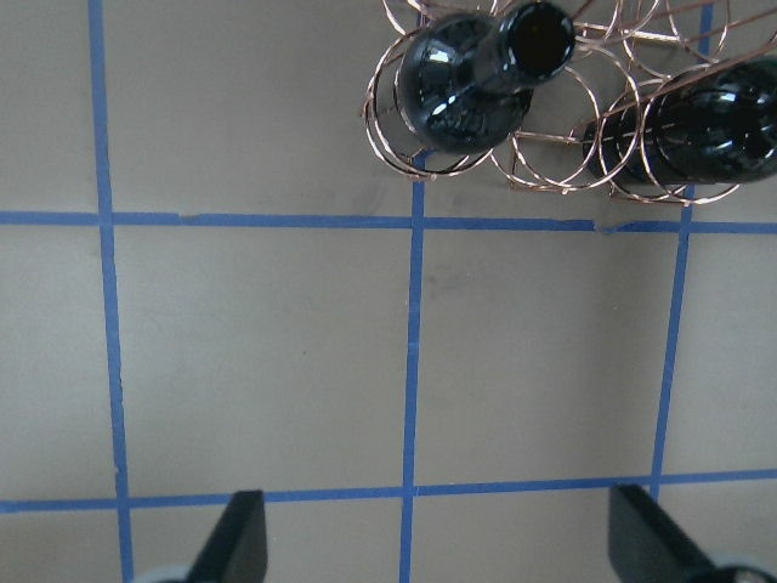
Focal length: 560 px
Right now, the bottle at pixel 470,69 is 19.0 centimeters from the gripper tips.
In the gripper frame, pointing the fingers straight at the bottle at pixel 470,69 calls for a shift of 2.4 centimeters to the right and 15.1 centimeters up.
